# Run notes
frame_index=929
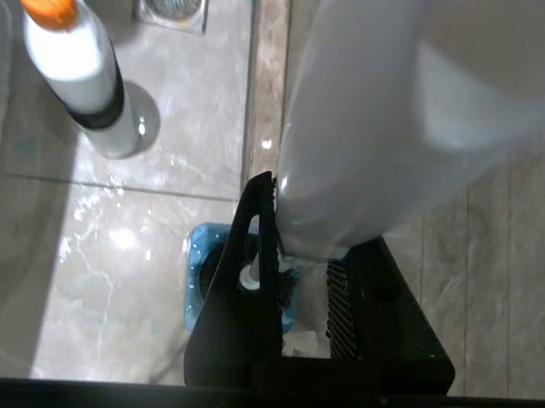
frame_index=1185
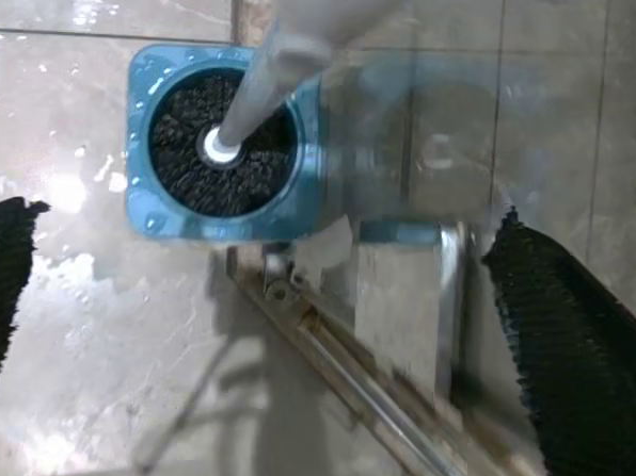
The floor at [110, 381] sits 20.4 inches from the camera.
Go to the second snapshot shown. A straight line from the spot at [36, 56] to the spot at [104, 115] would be 2.6 inches long.
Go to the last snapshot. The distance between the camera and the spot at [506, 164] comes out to 22.1 inches.
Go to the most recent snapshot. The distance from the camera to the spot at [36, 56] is 19.5 inches.
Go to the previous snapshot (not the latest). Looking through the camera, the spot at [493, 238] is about 23.6 inches away.
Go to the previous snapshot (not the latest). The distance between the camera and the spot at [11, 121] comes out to 17.8 inches.
